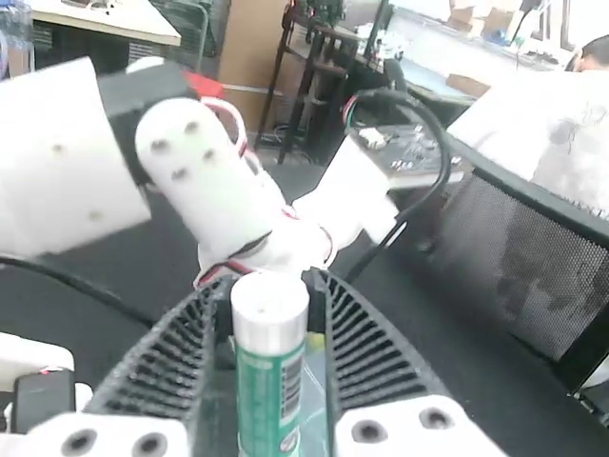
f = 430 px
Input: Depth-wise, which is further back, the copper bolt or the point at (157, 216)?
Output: Copper bolt not found.
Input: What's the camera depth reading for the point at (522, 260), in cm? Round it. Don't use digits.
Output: Sixty-five centimetres.
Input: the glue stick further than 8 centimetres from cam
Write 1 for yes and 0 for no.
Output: 1
